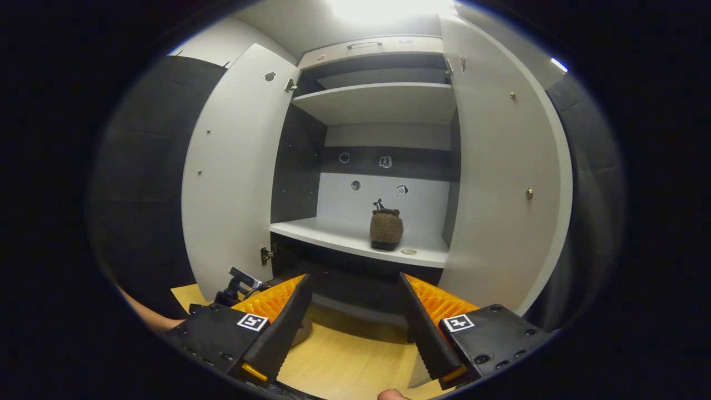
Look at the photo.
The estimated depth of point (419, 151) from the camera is 574 millimetres.
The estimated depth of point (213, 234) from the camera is 316 millimetres.
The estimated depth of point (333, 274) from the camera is 543 millimetres.
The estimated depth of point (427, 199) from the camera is 574 millimetres.
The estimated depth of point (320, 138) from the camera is 654 millimetres.
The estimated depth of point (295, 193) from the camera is 576 millimetres.
